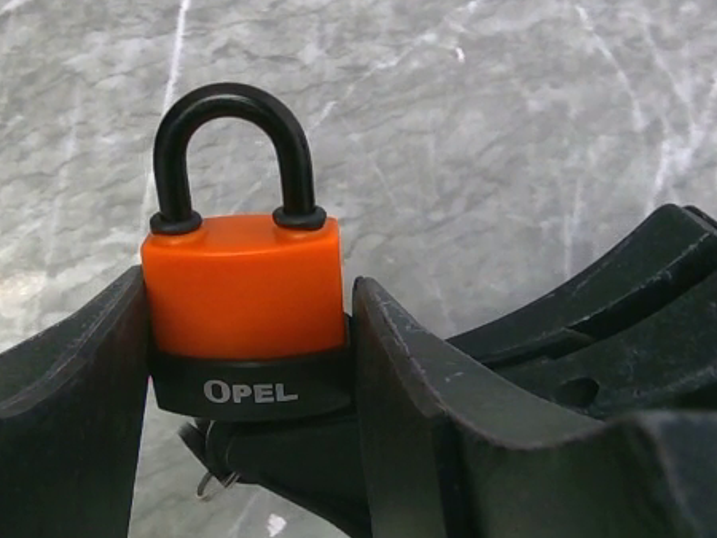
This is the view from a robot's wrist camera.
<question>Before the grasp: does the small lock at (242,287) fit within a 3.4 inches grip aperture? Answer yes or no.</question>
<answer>Yes</answer>
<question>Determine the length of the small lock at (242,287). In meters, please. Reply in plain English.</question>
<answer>The object referred to as the small lock at (242,287) is roughly 0.072 meters long.</answer>
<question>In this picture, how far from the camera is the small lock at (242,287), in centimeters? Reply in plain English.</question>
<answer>From the lens, the small lock at (242,287) is about 12.9 centimeters away.</answer>
